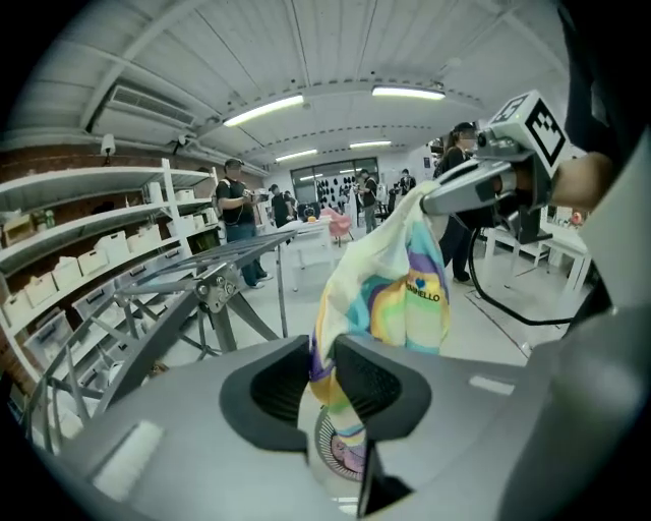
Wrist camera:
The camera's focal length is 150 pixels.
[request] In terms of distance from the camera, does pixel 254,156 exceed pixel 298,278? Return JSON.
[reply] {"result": true}
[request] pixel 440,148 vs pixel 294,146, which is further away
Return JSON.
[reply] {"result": "pixel 440,148"}
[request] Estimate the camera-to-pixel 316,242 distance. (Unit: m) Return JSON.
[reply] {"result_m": 1.76}
